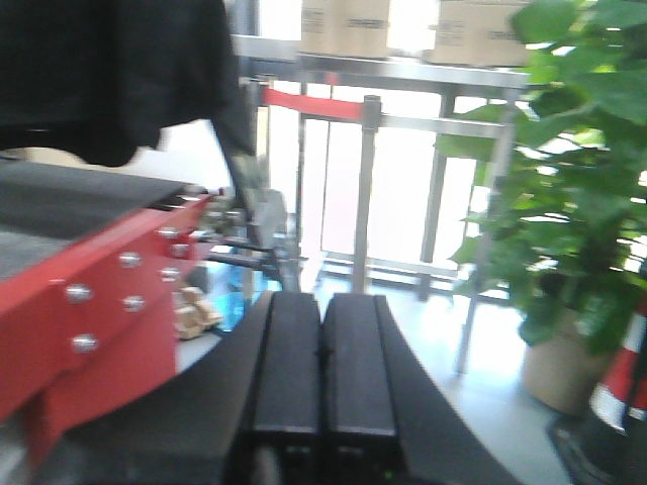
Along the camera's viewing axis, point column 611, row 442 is 1187 mm out.
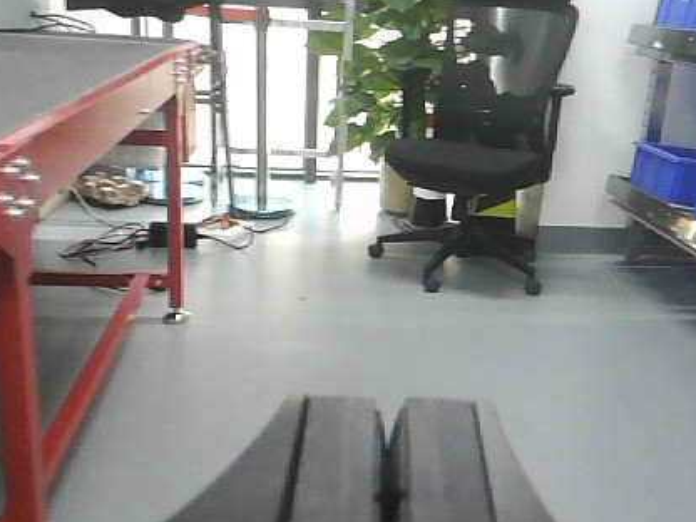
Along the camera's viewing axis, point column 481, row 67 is 3022 mm out.
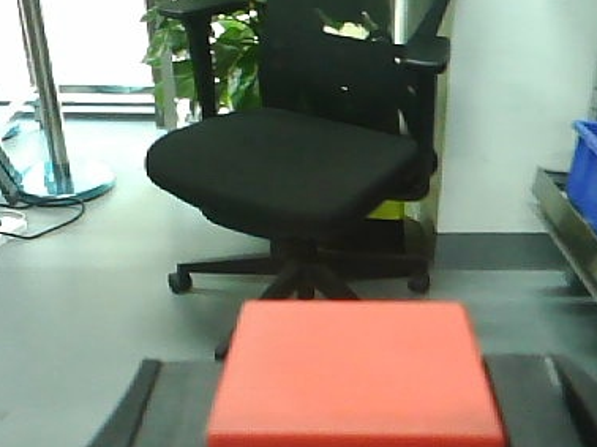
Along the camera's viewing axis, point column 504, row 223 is 1966 mm out.
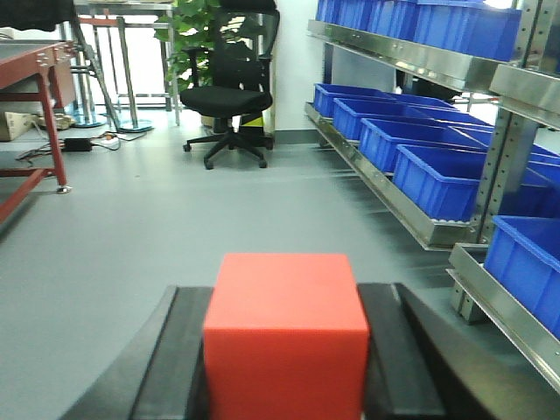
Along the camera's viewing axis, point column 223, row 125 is 2971 mm out.
